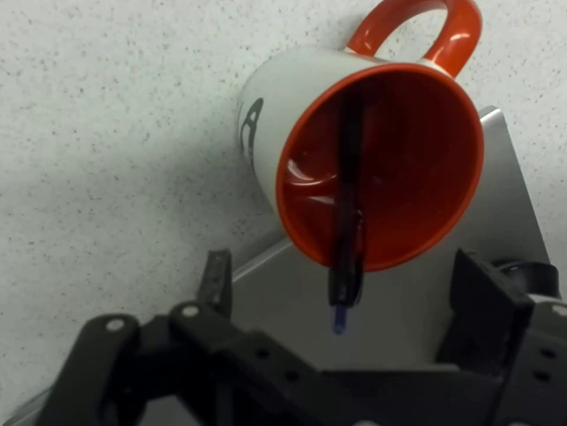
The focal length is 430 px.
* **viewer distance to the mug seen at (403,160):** 20.7 centimetres
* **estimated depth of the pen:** 18.5 centimetres
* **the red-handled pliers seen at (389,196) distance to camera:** no red-handled pliers visible
